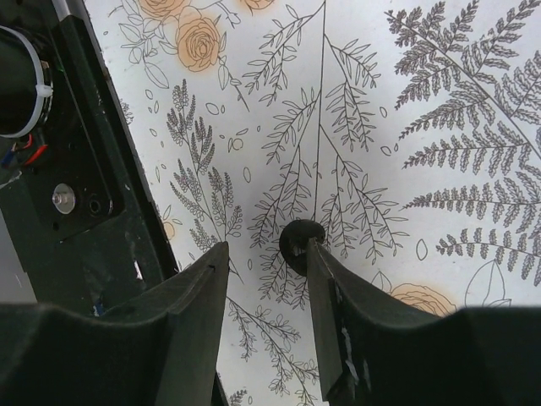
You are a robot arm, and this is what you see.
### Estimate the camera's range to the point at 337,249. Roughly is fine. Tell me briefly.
Maybe 16 centimeters.

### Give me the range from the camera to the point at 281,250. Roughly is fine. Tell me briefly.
Around 17 centimeters.

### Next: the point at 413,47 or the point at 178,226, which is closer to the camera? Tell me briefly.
The point at 413,47 is closer.

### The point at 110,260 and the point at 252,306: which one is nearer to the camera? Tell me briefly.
The point at 252,306 is the nearer one.

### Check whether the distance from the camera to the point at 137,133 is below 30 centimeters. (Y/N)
Y

